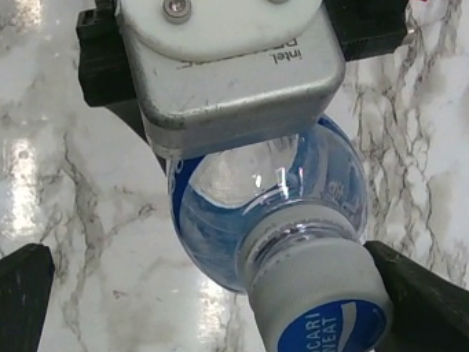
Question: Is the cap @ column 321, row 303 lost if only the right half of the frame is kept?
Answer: no

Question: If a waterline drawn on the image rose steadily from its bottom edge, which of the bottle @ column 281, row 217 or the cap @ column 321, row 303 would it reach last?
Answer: the bottle

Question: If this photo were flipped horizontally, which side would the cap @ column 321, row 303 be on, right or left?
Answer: left

